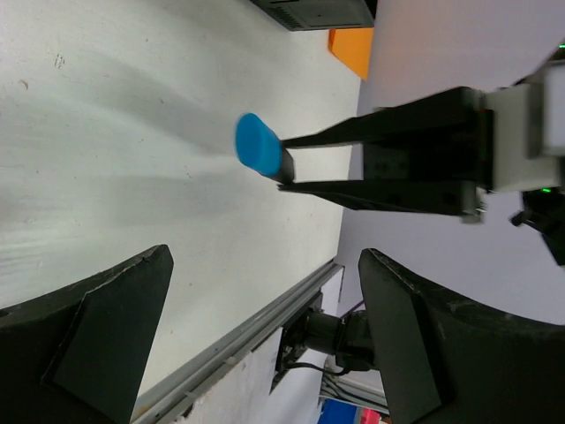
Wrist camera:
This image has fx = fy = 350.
**is the point at column 410, row 261 closer than 110 cm to the camera
Reply YES or NO.**
YES

**What is the depth value of the point at column 111, row 237 (cm)?**
19.5

**For my depth test, please say which of the point at column 56, row 374 and the point at column 120, row 154 is the farther object.**
point at column 120, row 154

**Given the point at column 54, row 282 and the point at column 121, row 166, return the one closer to the camera.**
point at column 54, row 282

**From the camera, how far is the point at column 125, row 150 (cm)?**
19.5

**Using depth, how far is the point at column 56, row 374 from the point at column 410, row 261 (cm)?**
79.5

